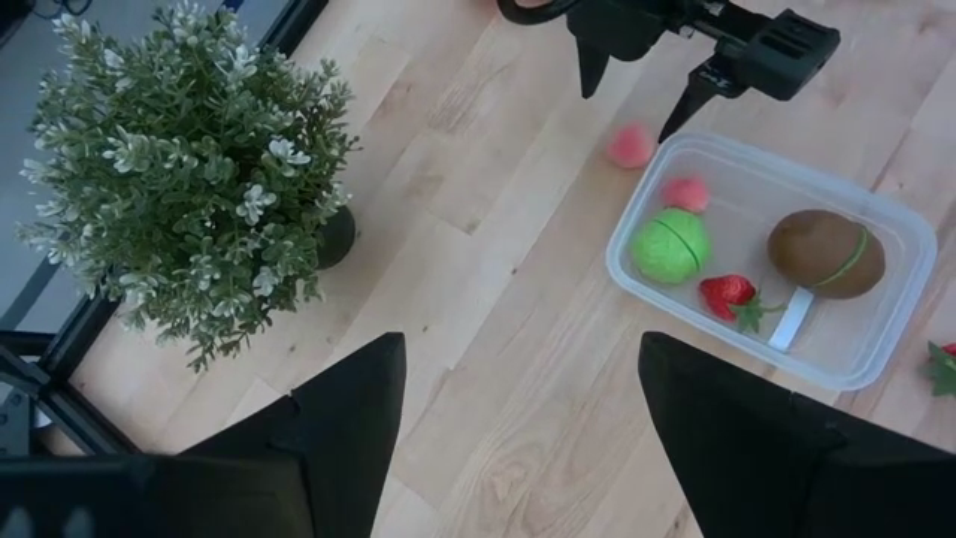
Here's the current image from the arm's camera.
> Tell me how much farther the gripper must advance to line up with the red strawberry at [729, 293]. I need it in centimetres. Round it.
about 20 cm
> Compared with the jaws, is the red strawberry at [729, 293] on the left or the right?
right
